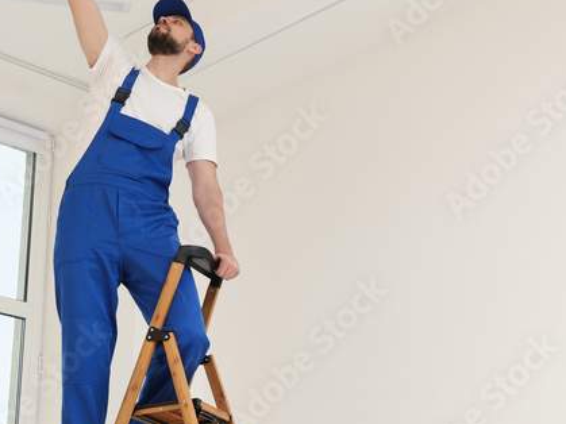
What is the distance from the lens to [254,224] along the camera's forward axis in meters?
5.37

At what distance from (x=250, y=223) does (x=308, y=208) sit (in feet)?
1.22

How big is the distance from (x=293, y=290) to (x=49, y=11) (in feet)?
5.40

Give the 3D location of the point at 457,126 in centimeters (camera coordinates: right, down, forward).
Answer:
(74, -36, 465)

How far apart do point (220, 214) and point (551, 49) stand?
5.93 feet

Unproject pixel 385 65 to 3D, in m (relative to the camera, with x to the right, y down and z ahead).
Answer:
(0.47, -0.67, 5.02)

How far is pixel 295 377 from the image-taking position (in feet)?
16.3

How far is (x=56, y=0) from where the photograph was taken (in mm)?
4135

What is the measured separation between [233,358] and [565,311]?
1.79m

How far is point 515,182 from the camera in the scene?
14.3ft

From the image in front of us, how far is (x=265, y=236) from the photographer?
5307 mm

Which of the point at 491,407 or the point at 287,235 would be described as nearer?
the point at 491,407

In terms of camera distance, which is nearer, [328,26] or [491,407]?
[491,407]

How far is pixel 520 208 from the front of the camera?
4.32m

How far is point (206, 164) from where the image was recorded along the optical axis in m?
3.31

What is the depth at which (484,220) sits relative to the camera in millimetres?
4428

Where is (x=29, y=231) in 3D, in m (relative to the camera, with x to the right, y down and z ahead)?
(-1.23, 0.09, 5.52)

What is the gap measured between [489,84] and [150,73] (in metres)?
1.78

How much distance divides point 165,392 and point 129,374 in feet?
7.28

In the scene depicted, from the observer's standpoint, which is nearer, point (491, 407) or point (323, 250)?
point (491, 407)

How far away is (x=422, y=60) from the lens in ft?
16.0
